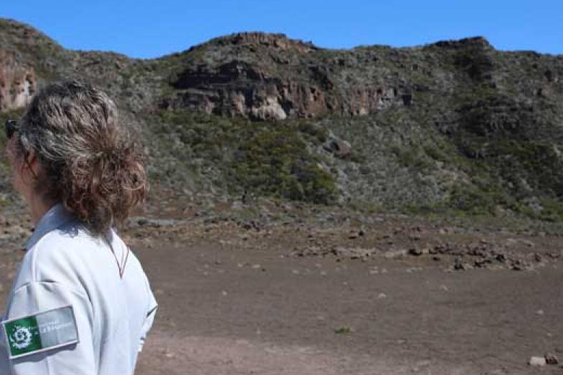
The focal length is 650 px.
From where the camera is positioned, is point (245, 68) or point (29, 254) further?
point (245, 68)

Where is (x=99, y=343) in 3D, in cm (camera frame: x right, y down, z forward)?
(-47, 40, 170)

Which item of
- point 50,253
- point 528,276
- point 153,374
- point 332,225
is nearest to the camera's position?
point 50,253

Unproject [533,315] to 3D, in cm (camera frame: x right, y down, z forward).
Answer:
(545, 277, 1411)

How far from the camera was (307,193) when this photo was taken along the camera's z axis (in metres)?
51.0

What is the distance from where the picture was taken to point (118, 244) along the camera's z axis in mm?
1894

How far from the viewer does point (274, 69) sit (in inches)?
2641

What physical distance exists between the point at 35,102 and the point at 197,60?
6845cm

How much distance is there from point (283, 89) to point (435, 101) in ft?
56.7

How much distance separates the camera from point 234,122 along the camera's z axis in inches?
2455

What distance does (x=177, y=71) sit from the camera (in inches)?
2680

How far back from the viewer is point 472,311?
1474cm

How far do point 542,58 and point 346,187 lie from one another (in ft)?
127

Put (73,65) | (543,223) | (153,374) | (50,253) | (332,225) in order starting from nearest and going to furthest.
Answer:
(50,253)
(153,374)
(332,225)
(543,223)
(73,65)

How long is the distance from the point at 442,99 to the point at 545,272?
5105 cm

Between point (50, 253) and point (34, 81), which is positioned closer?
point (50, 253)

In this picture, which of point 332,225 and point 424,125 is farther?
point 424,125

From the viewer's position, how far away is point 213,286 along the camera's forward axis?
17711 millimetres

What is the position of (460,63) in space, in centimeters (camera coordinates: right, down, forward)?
(2152, -1496, 7695)

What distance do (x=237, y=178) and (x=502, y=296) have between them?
3763 centimetres

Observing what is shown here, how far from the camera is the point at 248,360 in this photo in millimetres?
10141

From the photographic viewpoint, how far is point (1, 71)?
47.6 metres

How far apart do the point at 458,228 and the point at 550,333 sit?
27.3 meters
